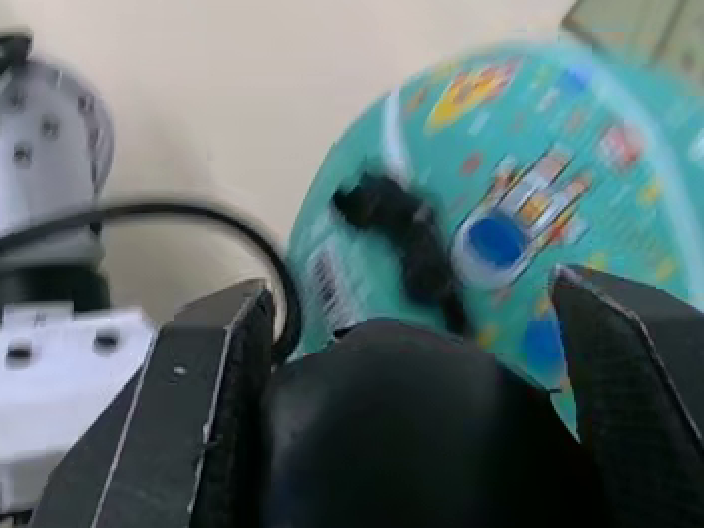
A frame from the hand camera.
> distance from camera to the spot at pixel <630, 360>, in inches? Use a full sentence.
The distance from the camera to the spot at pixel <630, 360> is 3.0 in.
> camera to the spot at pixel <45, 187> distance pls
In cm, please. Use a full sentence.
Measured from the camera, the spot at pixel <45, 187> is 23.9 cm away.
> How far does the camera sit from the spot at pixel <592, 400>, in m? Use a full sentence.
The estimated depth of the spot at pixel <592, 400> from the camera is 0.087 m.
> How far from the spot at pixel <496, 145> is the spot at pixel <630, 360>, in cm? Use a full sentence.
Measured in 3D, the distance from the spot at pixel <630, 360> to the spot at pixel <496, 145> is 15.8 cm.
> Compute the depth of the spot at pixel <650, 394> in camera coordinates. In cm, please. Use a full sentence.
In camera coordinates, the spot at pixel <650, 394> has a depth of 7.0 cm.
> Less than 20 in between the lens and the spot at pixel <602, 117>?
yes
